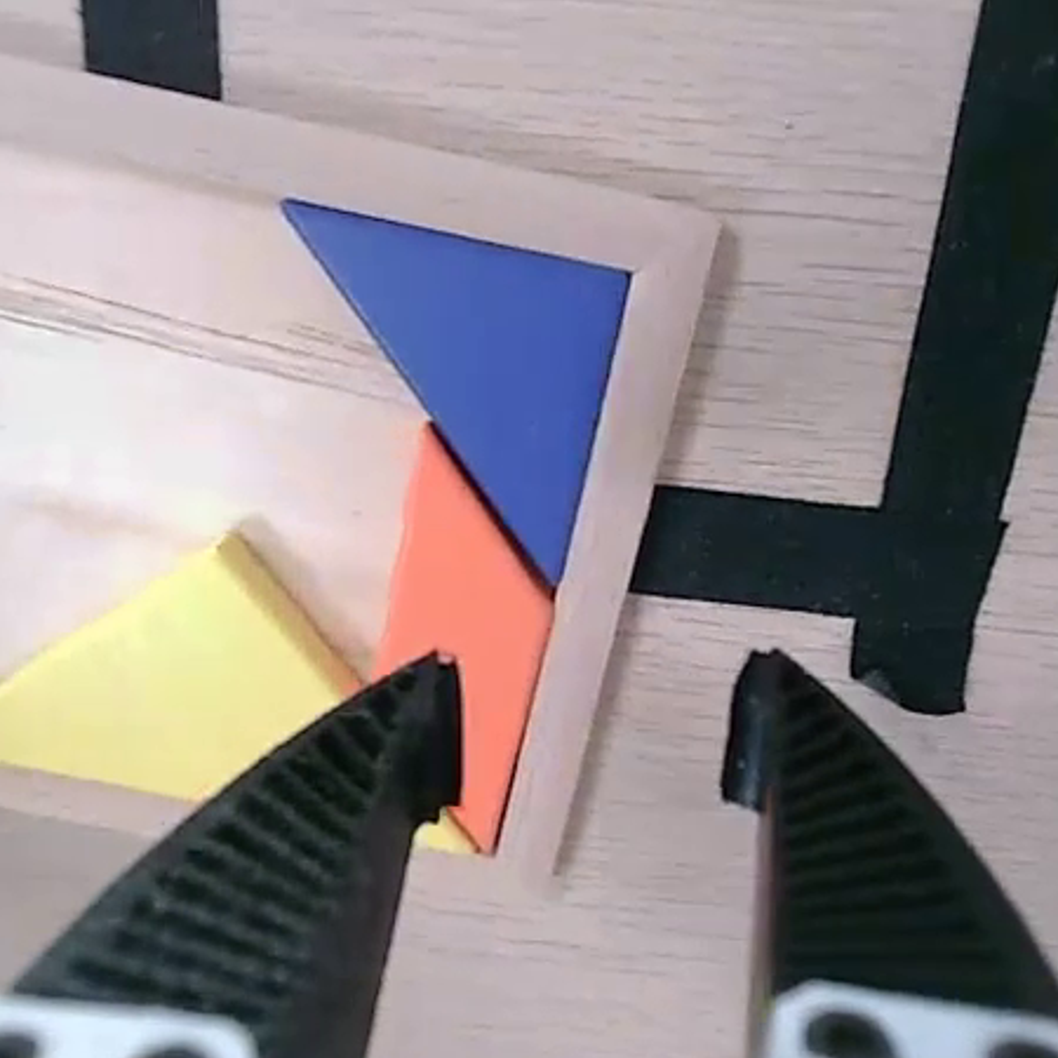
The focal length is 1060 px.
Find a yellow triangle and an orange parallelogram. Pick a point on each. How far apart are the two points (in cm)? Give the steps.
Yellow triangle: pixel (168, 678), depth ≈ 17.5 cm
Orange parallelogram: pixel (469, 624), depth ≈ 17.0 cm
Gap across the image ≈ 5.0 cm
Depth gap = 17.5 − 17.0 = 0.5 cm
Straight-line distance = √(gap across the image² + depth gap²) = √(5.0² + 0.5²) = 5.0 cm
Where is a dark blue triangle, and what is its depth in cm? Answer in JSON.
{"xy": [483, 351], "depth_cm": 15.4}
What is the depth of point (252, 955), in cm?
8.6
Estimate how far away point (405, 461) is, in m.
0.165
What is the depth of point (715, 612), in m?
0.174
